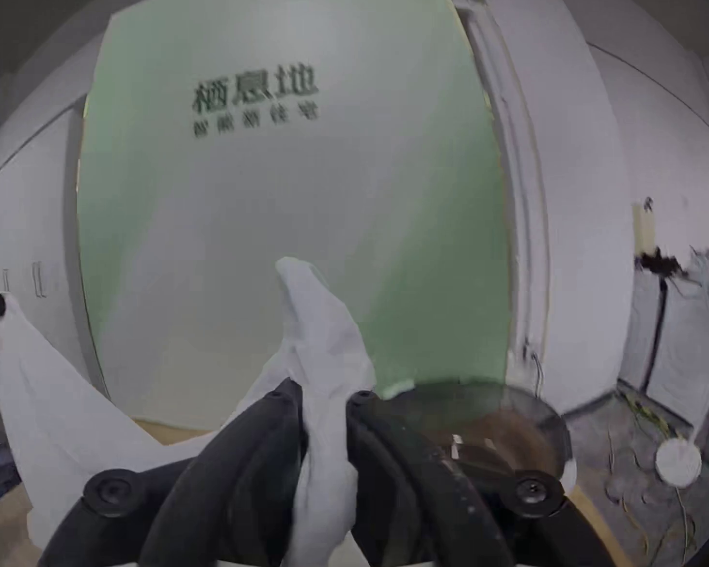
- Could you tell me how far apart the surface at <97, 305> and the surface at <141, 285> really are? Roughly is fine.
- Approximately 20 cm.
- the depth at the surface at <508, 152>? Roughly is fine.
- Approximately 105 cm.
- From where this photo was taken, how far away is the surface at <463, 284>? Roughly is fine.
- Approximately 59 cm.
- How far is the surface at <176, 231> located from the surface at <508, 152>? Roughly is fine.
- Approximately 133 cm.
- Can you tell how far the surface at <141, 285> is from the camera? Roughly is fine.
- Approximately 55 cm.
